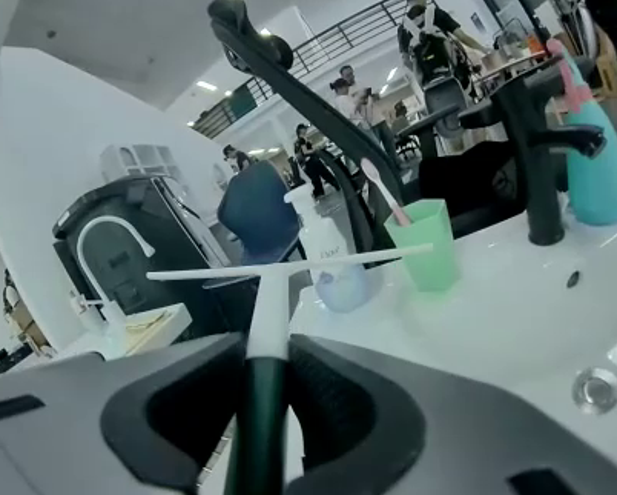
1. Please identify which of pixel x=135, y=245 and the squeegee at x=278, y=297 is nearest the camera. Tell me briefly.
The squeegee at x=278, y=297, it seems.
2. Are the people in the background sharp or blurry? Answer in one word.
Blurry
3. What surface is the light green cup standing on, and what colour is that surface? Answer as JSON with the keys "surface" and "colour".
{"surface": "sink", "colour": "white"}
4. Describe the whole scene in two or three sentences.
A gripper holds a T-shaped tool with a dark green handle and a white crossbar in front of a white sink. On the sink are a pump bottle, a light green cup with a pink and white toothbrush, a black faucet and a teal bottle with a pink top. Behind it are office-style chairs, a white curved faucet at the left and several people in a large indoor space with a railed upper level.
